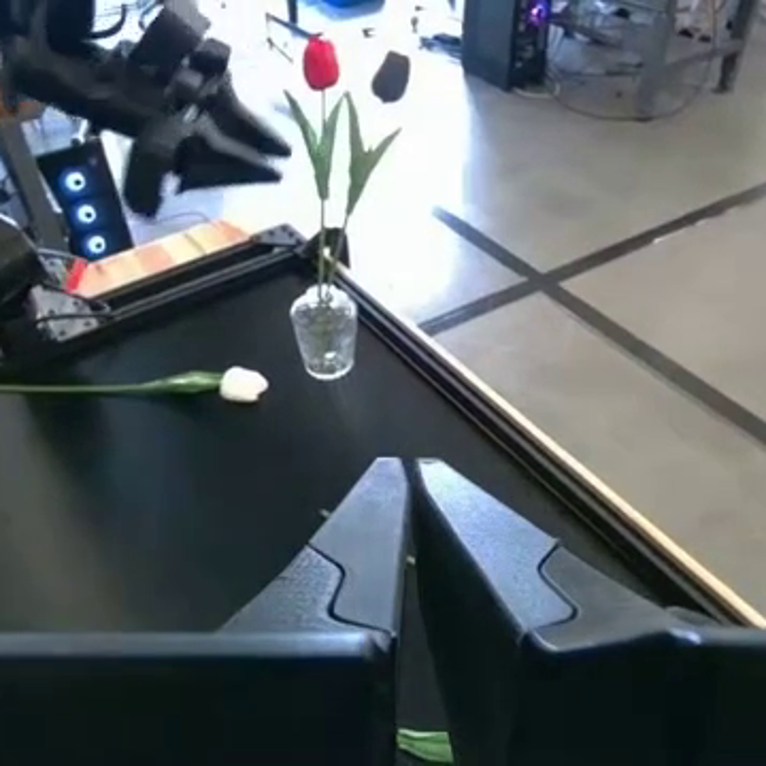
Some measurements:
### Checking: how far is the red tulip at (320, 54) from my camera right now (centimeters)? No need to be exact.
63 centimeters

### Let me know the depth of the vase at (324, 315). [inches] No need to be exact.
28 inches

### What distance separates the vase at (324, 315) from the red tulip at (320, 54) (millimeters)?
247 millimeters

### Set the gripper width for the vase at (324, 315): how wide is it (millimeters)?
66 millimeters

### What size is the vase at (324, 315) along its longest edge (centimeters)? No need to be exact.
10 centimeters

